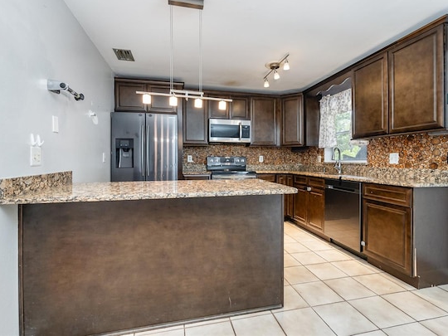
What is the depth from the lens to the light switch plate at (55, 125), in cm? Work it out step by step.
Edge pixels: (55, 115), (55, 133)
Actual span across the line of sight ≈ 12.8 cm
Span in pixels = 133 − 115 = 18 px
Focal length ≈ 240 px
Depth = focal length × actual span / span in pixels = 240 × 12.8 / 18 = 170.7 cm
